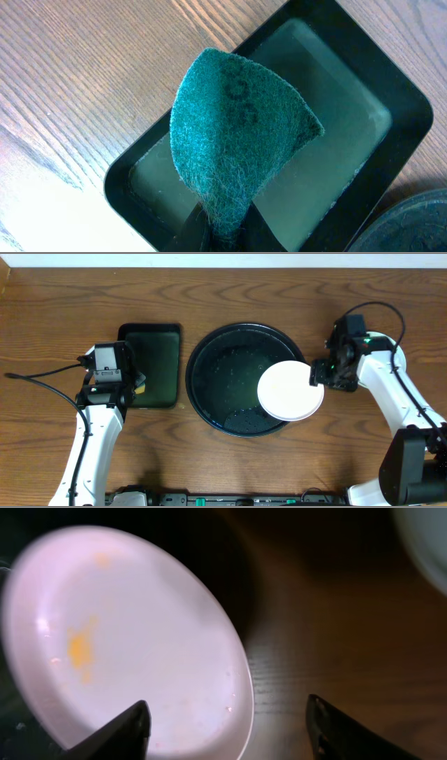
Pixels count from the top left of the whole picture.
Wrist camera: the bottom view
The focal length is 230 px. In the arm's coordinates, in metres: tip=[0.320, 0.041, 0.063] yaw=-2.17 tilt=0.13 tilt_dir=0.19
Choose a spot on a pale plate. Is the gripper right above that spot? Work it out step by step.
Pale plate: pixel (426, 536)
Where the gripper would land: (231, 648)
Error right in the image ≈ 0.105 m
Error up in the image ≈ 0.074 m
Image right, in the arm's axes = (cos(yaw), sin(yaw)) = (cos(-2.17), sin(-2.17)) = (-0.564, -0.826)
Image up, in the arm's axes = (-sin(yaw), cos(yaw)) = (0.826, -0.564)
Move = error right × image right + error up × image up = 0.105 × (-0.564, -0.826) + 0.074 × (0.826, -0.564) = (0.002, -0.128) m
Goal = tip + move = (0.320, 0.041) + (0.002, -0.128) = (0.322, -0.087) m
Length of the move = √(0.002² + (-0.128)²) = 0.128 m
Lined up (within 0.02 m)? 0.128 ≥ 0.02, so no
